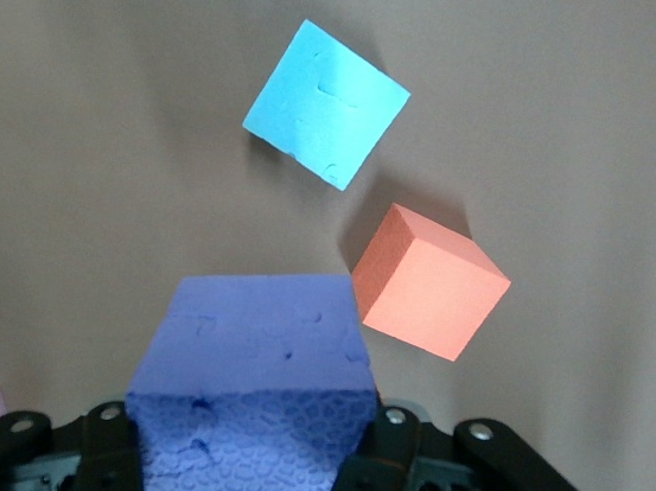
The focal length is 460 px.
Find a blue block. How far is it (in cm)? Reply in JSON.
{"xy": [326, 104], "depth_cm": 22.1}
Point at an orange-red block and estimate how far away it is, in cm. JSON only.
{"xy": [428, 286], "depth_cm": 25.2}
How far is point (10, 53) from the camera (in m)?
0.272
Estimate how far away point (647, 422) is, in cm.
35.4
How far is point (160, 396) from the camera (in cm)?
11.0
